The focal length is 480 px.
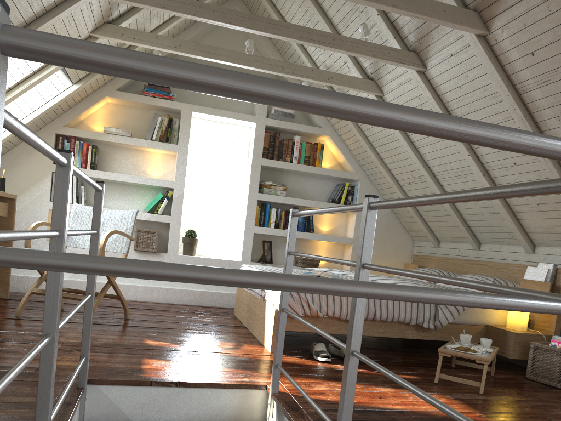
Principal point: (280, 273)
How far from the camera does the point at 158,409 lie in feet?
7.02

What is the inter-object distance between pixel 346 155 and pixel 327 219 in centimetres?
68

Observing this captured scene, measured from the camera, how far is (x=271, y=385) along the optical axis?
2145mm

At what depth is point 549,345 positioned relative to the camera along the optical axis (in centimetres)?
290

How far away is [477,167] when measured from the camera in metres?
3.31

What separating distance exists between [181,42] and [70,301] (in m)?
2.18

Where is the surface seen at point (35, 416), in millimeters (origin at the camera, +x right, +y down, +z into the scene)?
(-595, 350, 1173)

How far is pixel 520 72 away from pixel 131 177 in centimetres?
317

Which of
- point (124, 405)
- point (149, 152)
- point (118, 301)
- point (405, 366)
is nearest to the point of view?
point (124, 405)

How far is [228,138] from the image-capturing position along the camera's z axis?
4884 mm

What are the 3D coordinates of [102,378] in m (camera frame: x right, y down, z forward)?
(-0.76, 0.45, 2.07)

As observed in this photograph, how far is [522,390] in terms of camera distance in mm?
2688

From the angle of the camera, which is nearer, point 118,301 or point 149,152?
point 118,301

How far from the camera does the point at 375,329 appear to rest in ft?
10.1

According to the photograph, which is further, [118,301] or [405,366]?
[118,301]

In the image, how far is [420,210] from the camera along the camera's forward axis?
452 cm

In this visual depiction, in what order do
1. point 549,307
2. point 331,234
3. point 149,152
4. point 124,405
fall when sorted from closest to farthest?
point 549,307
point 124,405
point 149,152
point 331,234

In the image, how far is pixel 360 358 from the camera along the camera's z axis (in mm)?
1315

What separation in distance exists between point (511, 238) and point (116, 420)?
3047 mm

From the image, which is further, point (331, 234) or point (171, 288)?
point (331, 234)

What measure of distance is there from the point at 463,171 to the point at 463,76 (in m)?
0.83

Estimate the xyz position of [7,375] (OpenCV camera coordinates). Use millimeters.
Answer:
(-471, 176, 832)

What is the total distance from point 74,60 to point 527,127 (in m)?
2.87
